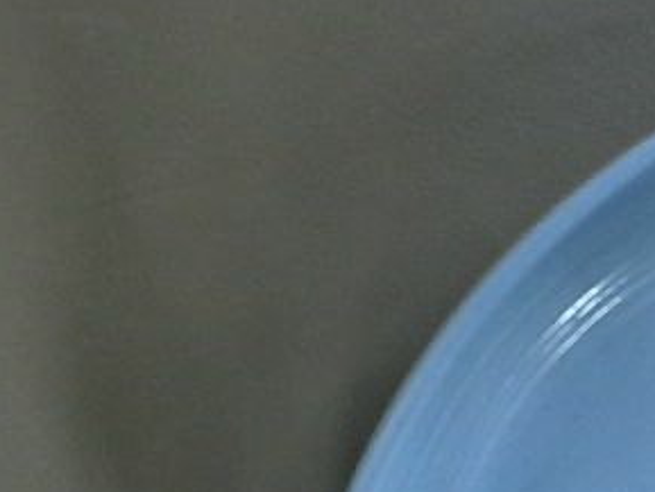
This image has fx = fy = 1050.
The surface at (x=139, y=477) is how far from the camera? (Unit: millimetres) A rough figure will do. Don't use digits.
One hundred fifty-six millimetres.
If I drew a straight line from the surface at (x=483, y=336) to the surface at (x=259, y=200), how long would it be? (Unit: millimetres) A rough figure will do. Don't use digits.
Forty millimetres.
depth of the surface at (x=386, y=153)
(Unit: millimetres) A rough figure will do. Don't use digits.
One hundred fifty-eight millimetres.
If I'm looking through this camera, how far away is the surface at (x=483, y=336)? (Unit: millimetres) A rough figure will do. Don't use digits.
One hundred sixty-four millimetres.
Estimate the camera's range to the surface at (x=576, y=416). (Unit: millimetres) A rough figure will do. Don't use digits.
One hundred sixty-six millimetres.
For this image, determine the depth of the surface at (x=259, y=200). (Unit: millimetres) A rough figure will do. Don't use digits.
One hundred fifty-five millimetres.
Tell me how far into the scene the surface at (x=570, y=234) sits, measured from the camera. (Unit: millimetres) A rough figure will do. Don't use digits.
One hundred sixty-five millimetres.
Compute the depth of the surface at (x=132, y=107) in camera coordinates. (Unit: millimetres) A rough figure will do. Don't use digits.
One hundred forty-eight millimetres.
